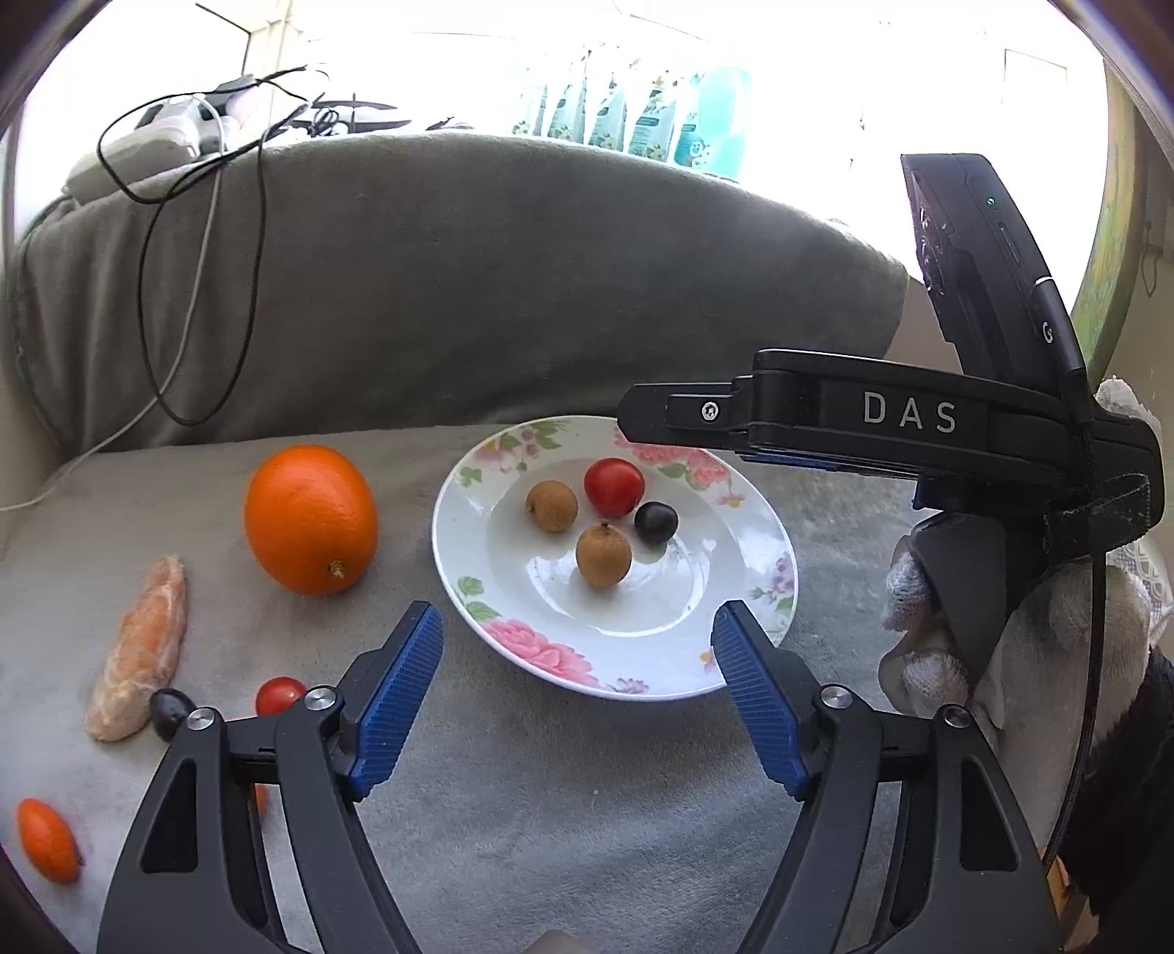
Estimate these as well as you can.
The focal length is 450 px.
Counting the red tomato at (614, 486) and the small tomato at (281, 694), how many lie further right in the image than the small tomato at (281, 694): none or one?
one
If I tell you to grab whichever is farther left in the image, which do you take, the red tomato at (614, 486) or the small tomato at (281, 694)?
the small tomato
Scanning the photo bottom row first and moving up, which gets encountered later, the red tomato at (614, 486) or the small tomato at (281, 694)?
the red tomato
